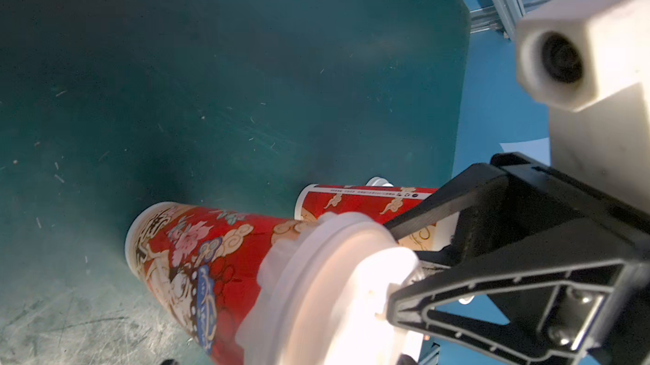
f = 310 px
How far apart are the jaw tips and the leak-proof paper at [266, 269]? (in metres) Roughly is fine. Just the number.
0.03

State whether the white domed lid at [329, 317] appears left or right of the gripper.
right

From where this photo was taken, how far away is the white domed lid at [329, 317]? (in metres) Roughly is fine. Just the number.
0.10

